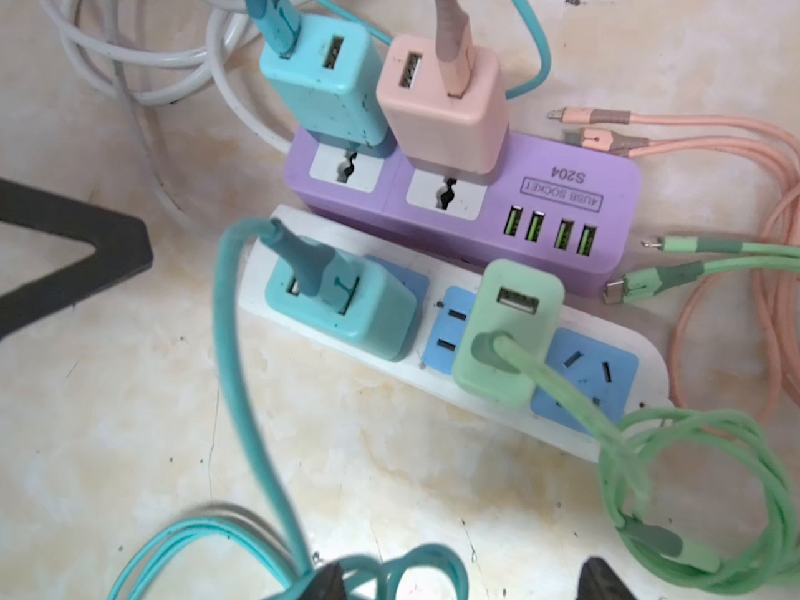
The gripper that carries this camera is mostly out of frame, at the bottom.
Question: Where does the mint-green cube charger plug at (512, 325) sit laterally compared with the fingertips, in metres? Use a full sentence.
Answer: The off-center distance of the mint-green cube charger plug at (512, 325) from the gripper centerline is 0.017 m to the right.

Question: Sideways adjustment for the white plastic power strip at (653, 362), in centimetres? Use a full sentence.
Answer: With respect to the gripper tips, the lateral displacement of the white plastic power strip at (653, 362) is 7.6 cm to the right.

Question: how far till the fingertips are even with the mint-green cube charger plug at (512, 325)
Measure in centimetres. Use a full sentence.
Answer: Depth-wise, along the approach, the mint-green cube charger plug at (512, 325) lies in front of the fingers by 5.3 cm.

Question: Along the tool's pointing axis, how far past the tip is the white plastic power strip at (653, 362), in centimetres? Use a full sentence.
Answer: The white plastic power strip at (653, 362) lies ahead of the gripper tips, along the gripper axis, by 8.0 cm.

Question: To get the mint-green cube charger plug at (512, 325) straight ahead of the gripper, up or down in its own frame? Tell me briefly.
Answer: It's up in the gripper's frame.

